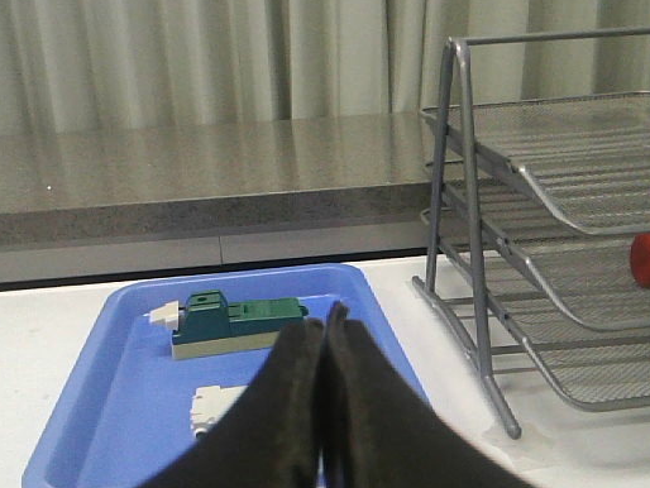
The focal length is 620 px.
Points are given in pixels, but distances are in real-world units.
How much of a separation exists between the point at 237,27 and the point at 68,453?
1042 mm

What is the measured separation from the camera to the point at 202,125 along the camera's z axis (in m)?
1.307

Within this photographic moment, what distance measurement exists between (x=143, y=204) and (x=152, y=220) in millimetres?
23

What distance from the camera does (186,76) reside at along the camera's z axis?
1301 millimetres

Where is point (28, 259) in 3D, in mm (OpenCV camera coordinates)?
(-360, 19, 758)

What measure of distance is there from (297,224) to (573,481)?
0.460m

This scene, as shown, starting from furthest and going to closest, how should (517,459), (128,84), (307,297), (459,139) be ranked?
(128,84)
(307,297)
(459,139)
(517,459)

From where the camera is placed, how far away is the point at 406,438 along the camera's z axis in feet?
0.254

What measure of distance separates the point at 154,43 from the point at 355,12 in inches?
16.68

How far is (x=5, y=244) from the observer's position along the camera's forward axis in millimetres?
749

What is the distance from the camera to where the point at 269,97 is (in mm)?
1309

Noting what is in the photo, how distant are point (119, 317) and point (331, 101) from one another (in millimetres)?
851

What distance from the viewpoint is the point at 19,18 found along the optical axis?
1229 mm

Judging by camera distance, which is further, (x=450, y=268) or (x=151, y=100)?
(x=151, y=100)

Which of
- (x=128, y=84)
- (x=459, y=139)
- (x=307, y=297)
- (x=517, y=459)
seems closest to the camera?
(x=517, y=459)

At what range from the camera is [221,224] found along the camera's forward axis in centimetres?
76.8

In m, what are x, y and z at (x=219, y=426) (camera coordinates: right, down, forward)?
(-0.014, 0.024, 0.082)

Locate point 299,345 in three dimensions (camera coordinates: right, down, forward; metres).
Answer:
(-0.004, 0.018, 0.108)

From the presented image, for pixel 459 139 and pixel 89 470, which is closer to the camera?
pixel 89 470

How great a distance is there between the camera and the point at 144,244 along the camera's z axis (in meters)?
0.766

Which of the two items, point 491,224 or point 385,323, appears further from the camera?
point 385,323

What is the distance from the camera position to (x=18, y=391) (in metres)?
0.539
